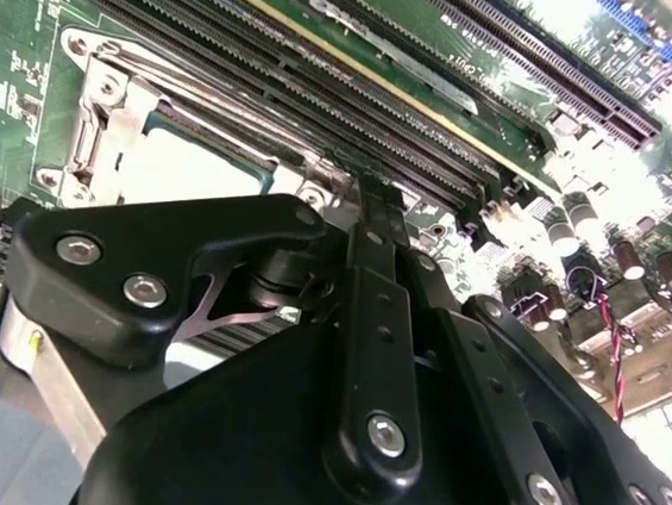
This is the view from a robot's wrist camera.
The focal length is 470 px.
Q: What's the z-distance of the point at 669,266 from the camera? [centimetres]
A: The point at 669,266 sits about 15.7 centimetres away.
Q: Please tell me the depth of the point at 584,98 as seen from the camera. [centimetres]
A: About 11.9 centimetres.
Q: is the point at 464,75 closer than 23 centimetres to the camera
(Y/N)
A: Y
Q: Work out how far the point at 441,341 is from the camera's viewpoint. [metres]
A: Maybe 0.092 metres.
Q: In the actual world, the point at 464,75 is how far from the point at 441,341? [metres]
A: Just about 0.075 metres.
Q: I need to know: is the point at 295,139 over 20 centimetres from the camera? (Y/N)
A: N
